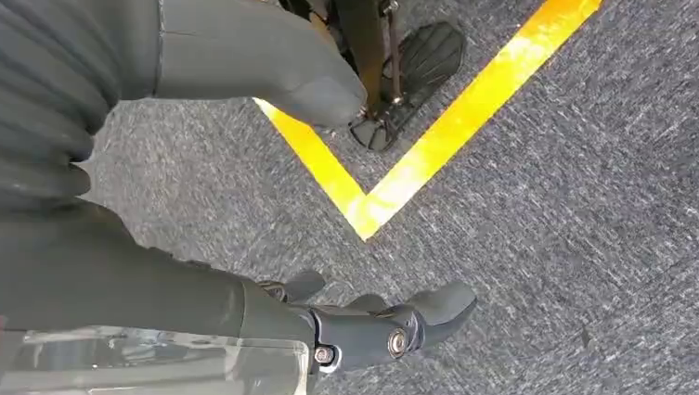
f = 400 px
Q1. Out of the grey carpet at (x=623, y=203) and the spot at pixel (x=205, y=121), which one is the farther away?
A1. The spot at pixel (x=205, y=121)

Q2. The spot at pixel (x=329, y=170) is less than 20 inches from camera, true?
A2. No

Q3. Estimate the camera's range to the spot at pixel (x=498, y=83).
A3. Approximately 598 millimetres

